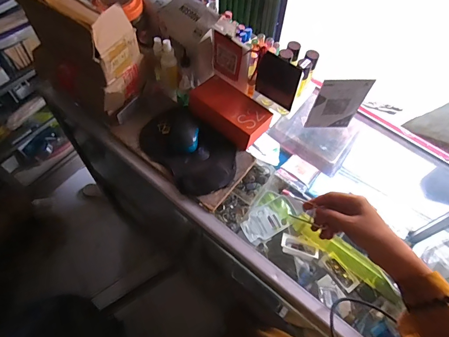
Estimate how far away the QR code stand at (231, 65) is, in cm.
69.1
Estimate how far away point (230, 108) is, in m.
0.69
